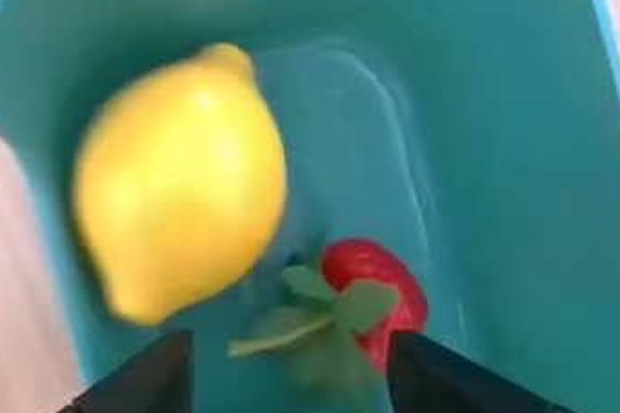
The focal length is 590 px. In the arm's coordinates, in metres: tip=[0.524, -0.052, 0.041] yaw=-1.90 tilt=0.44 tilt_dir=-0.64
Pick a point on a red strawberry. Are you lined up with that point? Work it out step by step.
Red strawberry: at (357, 259)
Where the gripper would land: (267, 347)
Error right in the picture ~ 0.019 m
Error up in the picture ~ 0.020 m
Picture right, in the arm's axes = (cos(yaw), sin(yaw)) = (cos(-1.90), sin(-1.90)) = (-0.323, -0.946)
Picture up, in the arm's axes = (-sin(yaw), cos(yaw)) = (0.946, -0.323)
Move = error right * picture right + error up * picture up = 0.019 * (-0.323, -0.946) + 0.020 * (0.946, -0.323) = (0.013, -0.024) m
New position = tip + move = (0.524, -0.052) + (0.013, -0.024) = (0.537, -0.076) m
Distance to move = sqrt(0.013**2 + (-0.024)**2) = 0.027 m
Lined up (within 0.02 m)? 0.027 >= 0.02, so no
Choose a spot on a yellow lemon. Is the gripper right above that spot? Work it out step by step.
Yellow lemon: at (179, 188)
Where the gripper would land: (267, 347)
Error right in the picture ~ -0.023 m
Error up in the picture ~ 0.032 m
Picture right, in the arm's axes = (cos(yaw), sin(yaw)) = (cos(-1.90), sin(-1.90)) = (-0.323, -0.946)
Picture up, in the arm's axes = (-sin(yaw), cos(yaw)) = (0.946, -0.323)
Move = error right * picture right + error up * picture up = -0.023 * (-0.323, -0.946) + 0.032 * (0.946, -0.323) = (0.038, 0.011) m
New position = tip + move = (0.524, -0.052) + (0.038, 0.011) = (0.562, -0.041) m
Distance to move = sqrt(0.038**2 + 0.011**2) = 0.040 m
Lined up (within 0.02 m)? 0.040 >= 0.02, so no
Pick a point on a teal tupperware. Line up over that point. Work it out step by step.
Teal tupperware: at (426, 35)
Where the gripper would land: (267, 347)
Error right in the picture ~ 0.034 m
Error up in the picture ~ 0.072 m
Picture right, in the arm's axes = (cos(yaw), sin(yaw)) = (cos(-1.90), sin(-1.90)) = (-0.323, -0.946)
Picture up, in the arm's axes = (-sin(yaw), cos(yaw)) = (0.946, -0.323)
Move = error right * picture right + error up * picture up = 0.034 * (-0.323, -0.946) + 0.072 * (0.946, -0.323) = (0.057, -0.055) m
New position = tip + move = (0.524, -0.052) + (0.057, -0.055) = (0.581, -0.107) m
Distance to move = sqrt(0.057**2 + (-0.055)**2) = 0.079 m
Already lined up (within 0.02 m)? 0.079 >= 0.02, so no
